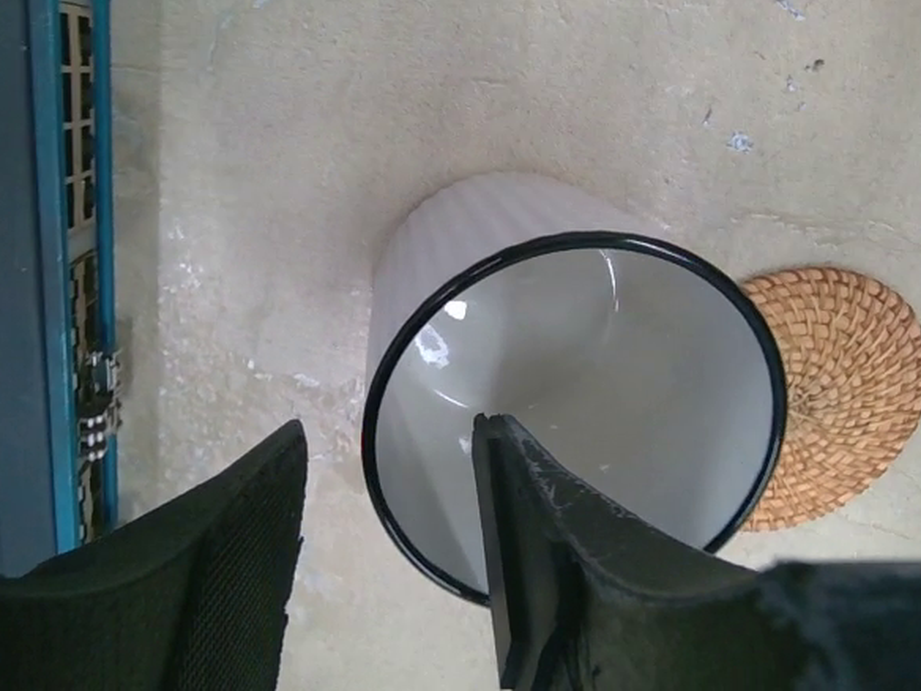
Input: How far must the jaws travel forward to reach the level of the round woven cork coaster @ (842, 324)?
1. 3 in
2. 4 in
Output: 1
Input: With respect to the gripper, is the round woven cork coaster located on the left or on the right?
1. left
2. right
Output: 2
